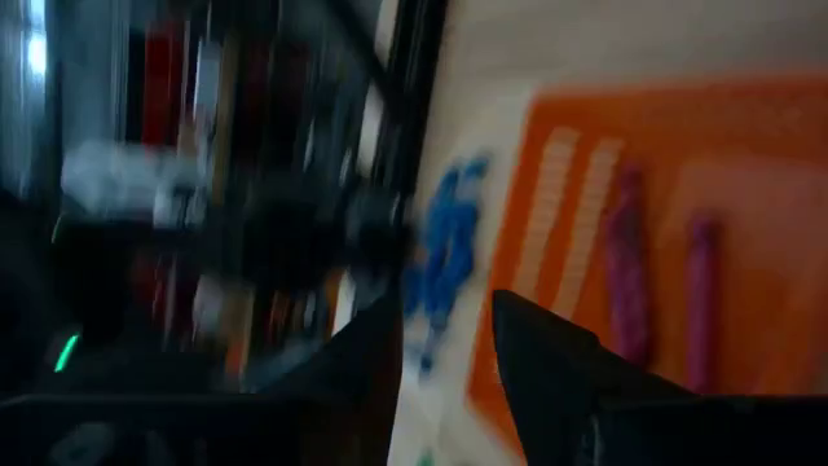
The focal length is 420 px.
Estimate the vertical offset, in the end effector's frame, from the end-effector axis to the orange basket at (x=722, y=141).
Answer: 3.7 cm up
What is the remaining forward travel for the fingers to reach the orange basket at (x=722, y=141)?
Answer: 5.3 cm
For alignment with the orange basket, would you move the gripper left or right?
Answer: Right
